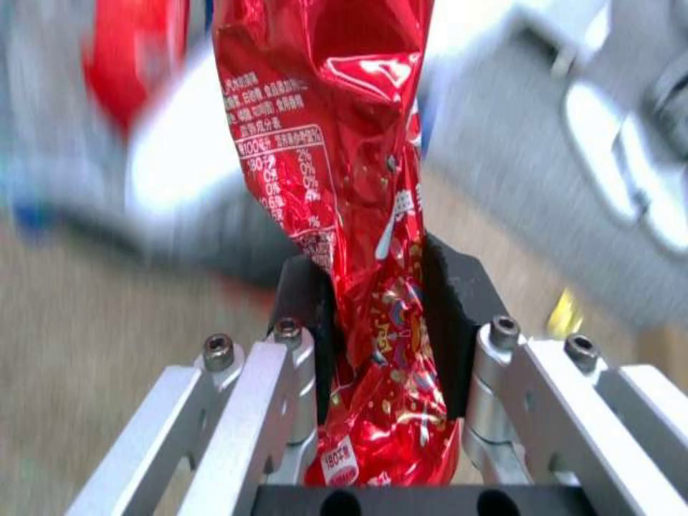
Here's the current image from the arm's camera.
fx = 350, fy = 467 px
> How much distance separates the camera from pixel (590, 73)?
Estimated at 85.7 centimeters.
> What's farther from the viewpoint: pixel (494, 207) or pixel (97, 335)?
Pixel (494, 207), by depth.
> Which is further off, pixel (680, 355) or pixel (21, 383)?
Pixel (680, 355) is the more distant one.
